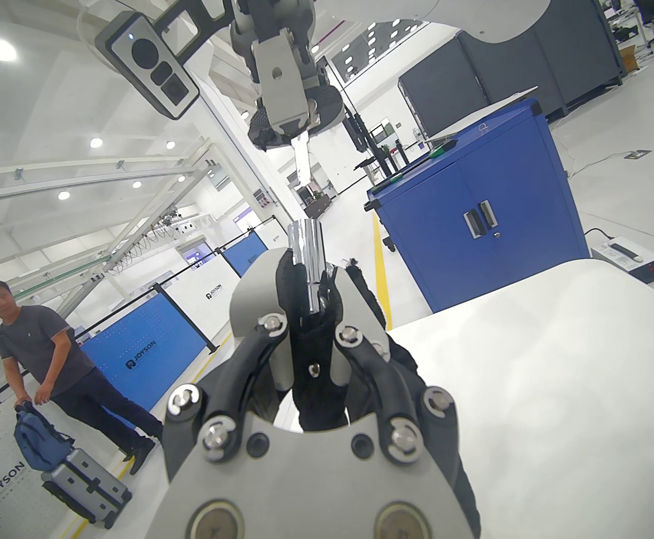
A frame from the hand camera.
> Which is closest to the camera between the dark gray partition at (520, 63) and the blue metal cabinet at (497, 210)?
The blue metal cabinet.
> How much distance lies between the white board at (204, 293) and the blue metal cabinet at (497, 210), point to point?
368.9 cm.
